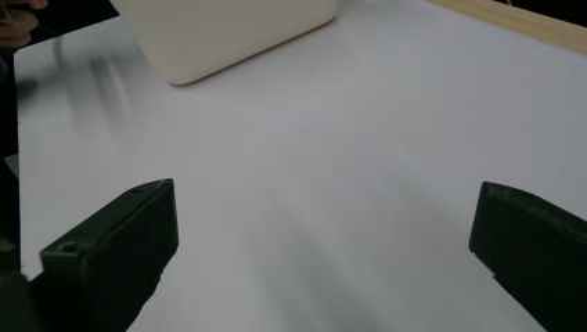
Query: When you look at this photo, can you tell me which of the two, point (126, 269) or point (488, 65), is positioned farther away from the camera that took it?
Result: point (488, 65)
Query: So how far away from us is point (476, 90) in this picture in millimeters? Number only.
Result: 272
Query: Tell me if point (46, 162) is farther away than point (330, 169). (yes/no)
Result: Yes
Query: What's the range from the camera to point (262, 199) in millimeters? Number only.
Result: 229
